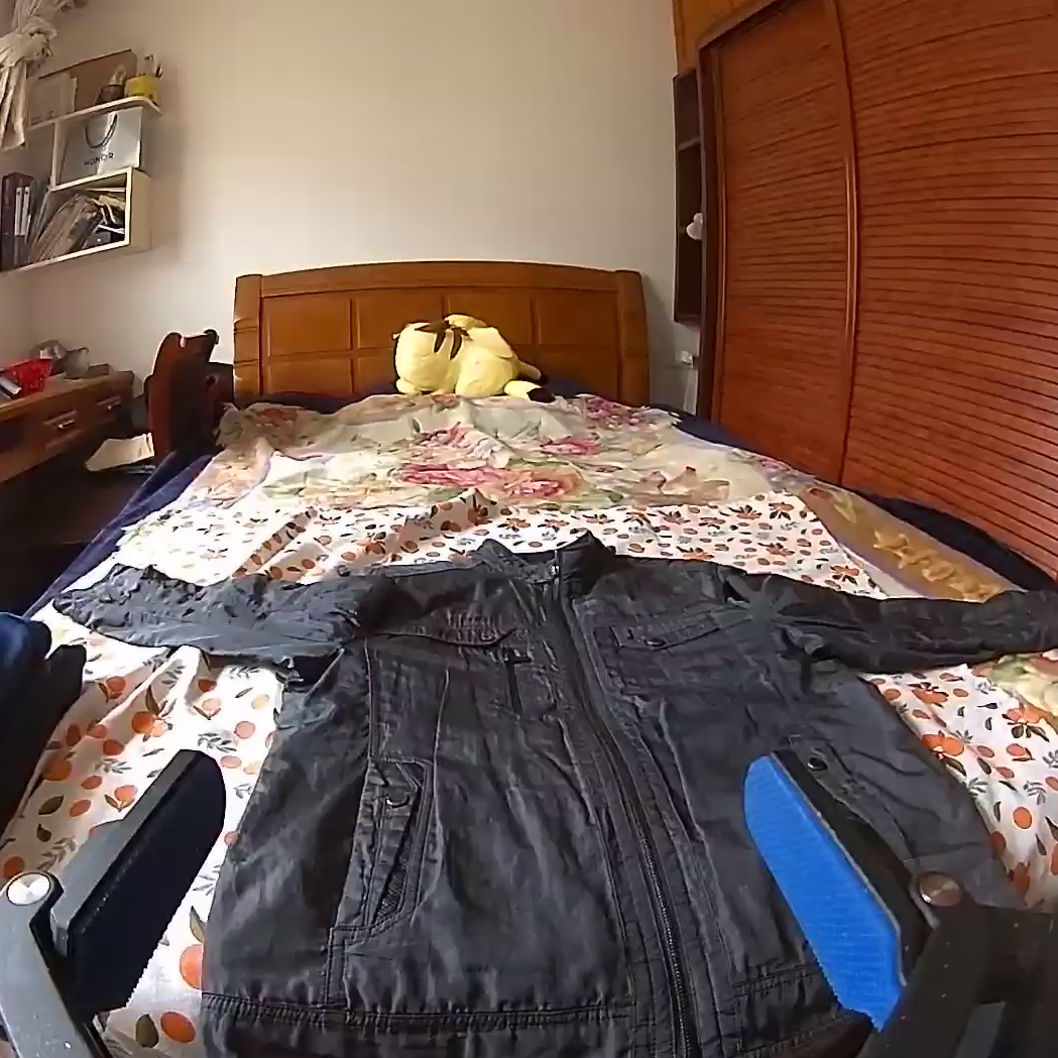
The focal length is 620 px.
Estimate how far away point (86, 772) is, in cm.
40.6
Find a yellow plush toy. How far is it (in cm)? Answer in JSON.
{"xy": [462, 357], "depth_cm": 182.4}
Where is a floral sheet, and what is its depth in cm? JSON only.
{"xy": [457, 471], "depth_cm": 132.3}
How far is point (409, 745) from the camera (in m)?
0.46
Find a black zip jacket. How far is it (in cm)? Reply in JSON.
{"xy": [529, 795], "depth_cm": 39.3}
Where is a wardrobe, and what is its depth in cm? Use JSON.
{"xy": [921, 240], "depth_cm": 87.0}
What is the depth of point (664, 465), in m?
1.30
